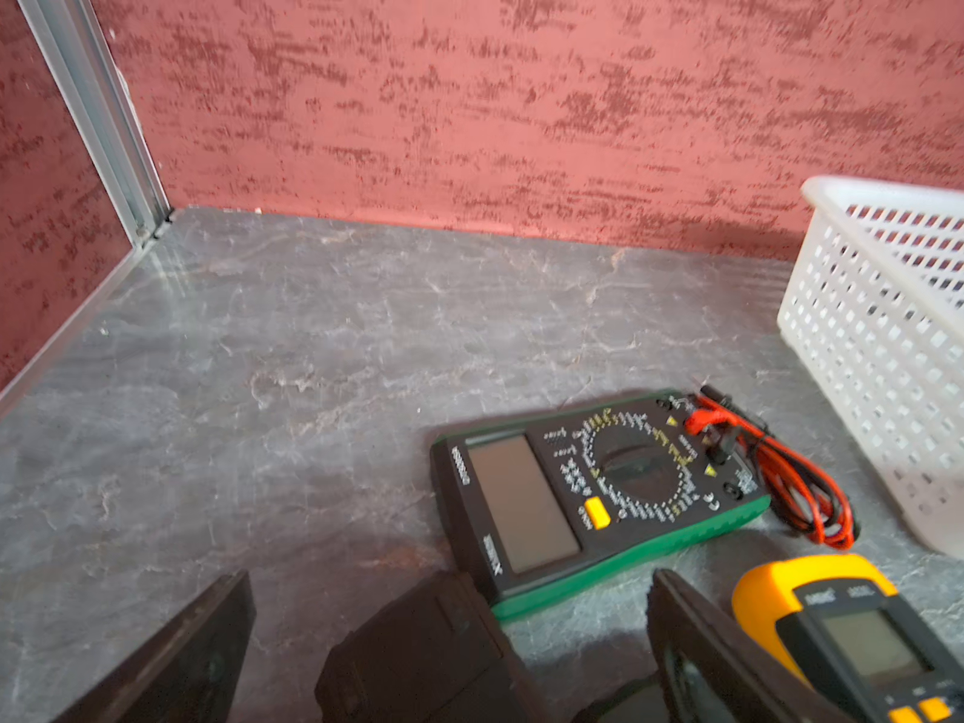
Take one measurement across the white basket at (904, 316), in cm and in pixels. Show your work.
Real size ≈ 23.2 cm
Edge pixels: (904, 185), (904, 517)
Size in the image = 517 - 185 = 332 px
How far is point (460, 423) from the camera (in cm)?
25.8
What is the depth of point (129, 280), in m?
0.318
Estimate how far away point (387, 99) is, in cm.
36.4
